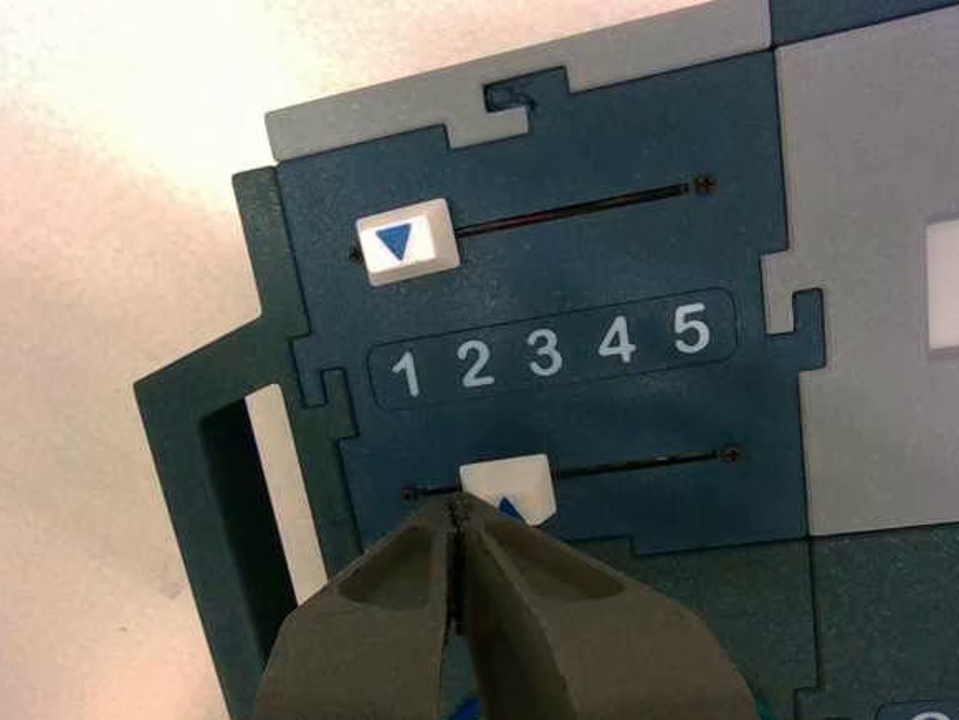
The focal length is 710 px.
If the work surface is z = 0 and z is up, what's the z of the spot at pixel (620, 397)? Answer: ~0.086 m
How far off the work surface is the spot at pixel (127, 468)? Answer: ~0.000 m
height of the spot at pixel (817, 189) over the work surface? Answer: ~0.085 m
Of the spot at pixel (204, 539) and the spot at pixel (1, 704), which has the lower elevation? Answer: the spot at pixel (1, 704)
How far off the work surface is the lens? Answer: ~0.236 m
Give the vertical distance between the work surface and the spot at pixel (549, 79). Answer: ~0.086 m
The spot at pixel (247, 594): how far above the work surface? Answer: ~0.085 m
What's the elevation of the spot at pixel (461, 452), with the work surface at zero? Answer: ~0.086 m
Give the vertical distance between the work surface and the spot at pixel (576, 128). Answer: ~0.086 m
